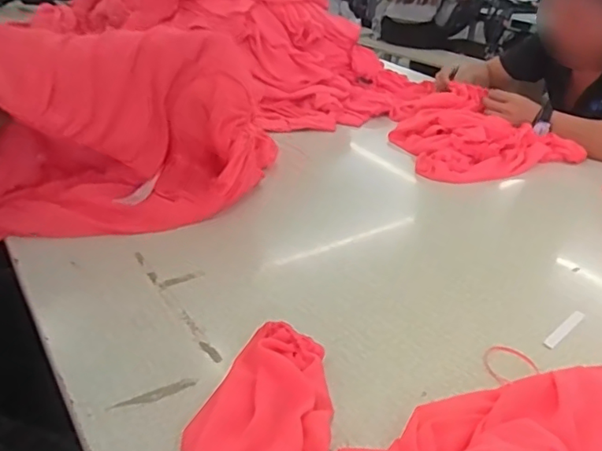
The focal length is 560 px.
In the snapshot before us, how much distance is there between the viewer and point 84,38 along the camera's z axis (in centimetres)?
84.0

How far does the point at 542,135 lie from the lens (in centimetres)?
109.0

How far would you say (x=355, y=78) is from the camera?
135.0cm

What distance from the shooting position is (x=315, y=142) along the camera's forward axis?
113.4 cm

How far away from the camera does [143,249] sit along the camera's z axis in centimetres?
74.8

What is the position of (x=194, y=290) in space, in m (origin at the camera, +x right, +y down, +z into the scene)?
(-0.126, 0.077, 0.684)

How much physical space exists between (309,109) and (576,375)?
84.3cm

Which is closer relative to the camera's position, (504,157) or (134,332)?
(134,332)

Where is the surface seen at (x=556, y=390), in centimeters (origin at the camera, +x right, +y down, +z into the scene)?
(23.9, 15.5, 50.2)

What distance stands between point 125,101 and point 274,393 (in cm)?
47.3

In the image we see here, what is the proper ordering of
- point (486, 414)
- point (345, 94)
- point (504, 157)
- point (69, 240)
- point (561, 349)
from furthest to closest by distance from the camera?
point (345, 94) > point (504, 157) > point (69, 240) > point (561, 349) > point (486, 414)

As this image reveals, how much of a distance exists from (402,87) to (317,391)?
3.209 feet

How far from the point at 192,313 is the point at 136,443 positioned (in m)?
0.177

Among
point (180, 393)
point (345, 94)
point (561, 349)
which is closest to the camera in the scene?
point (180, 393)

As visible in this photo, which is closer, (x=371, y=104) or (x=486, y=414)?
(x=486, y=414)

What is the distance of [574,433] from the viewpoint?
468mm

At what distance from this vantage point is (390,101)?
1281 millimetres

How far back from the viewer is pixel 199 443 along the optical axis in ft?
1.574

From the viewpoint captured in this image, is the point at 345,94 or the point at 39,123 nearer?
the point at 39,123

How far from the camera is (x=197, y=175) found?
2.793 ft

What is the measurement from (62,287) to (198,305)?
0.155 m

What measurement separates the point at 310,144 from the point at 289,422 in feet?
2.348

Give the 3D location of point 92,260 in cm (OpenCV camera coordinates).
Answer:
(-25.5, 4.2, 71.9)
